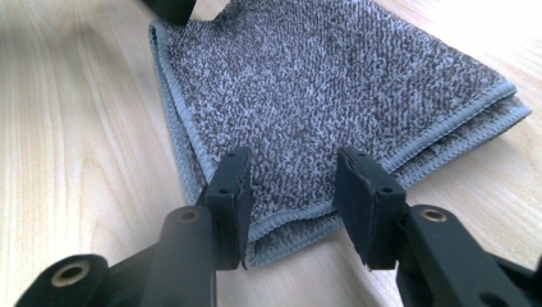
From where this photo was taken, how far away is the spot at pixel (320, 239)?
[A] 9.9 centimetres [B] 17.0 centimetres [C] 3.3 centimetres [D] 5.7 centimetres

[A] 9.9 centimetres

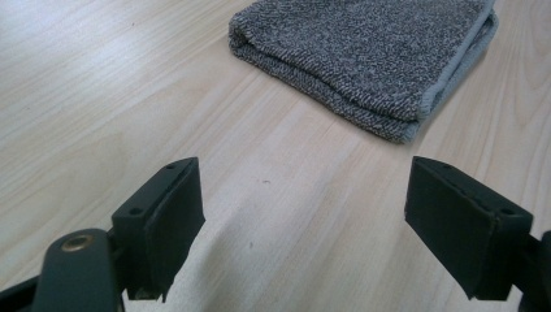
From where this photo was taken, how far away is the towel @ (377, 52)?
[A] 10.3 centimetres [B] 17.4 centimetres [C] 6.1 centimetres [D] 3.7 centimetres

[B] 17.4 centimetres

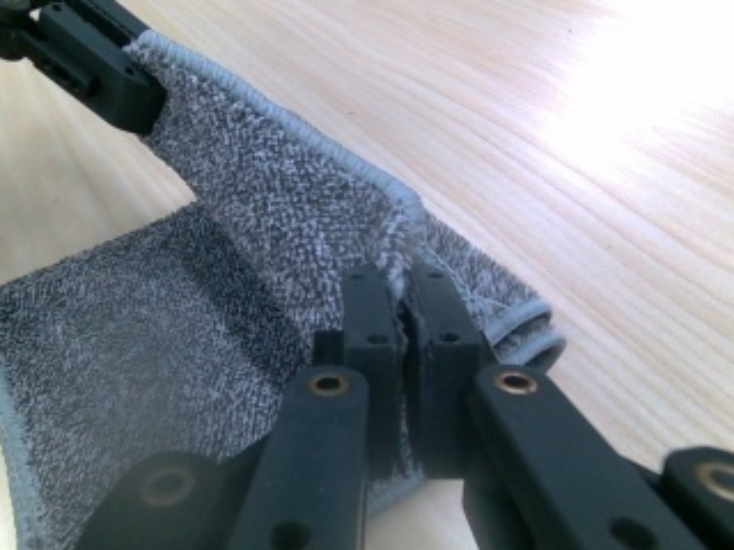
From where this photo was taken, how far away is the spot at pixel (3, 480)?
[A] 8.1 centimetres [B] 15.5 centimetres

[B] 15.5 centimetres

